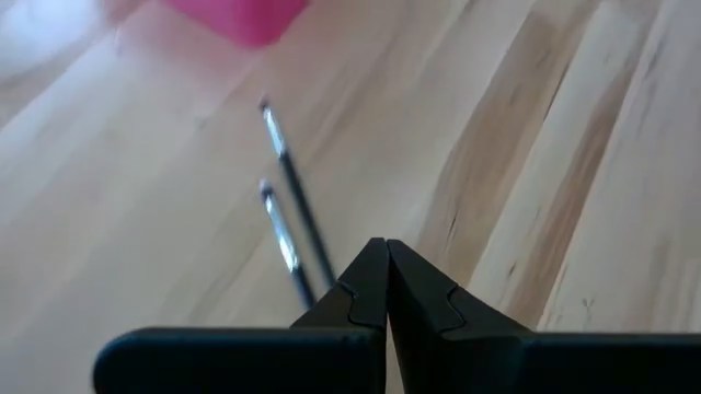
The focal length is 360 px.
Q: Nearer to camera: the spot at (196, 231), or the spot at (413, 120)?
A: spot at (196, 231)
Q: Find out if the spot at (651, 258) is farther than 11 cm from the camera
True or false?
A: True.
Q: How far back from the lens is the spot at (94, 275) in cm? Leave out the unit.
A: 18
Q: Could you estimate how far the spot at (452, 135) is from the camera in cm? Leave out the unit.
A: 22
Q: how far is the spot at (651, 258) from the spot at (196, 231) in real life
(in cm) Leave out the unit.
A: 26
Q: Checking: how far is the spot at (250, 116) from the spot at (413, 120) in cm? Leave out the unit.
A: 10
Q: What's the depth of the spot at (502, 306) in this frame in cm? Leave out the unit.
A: 19
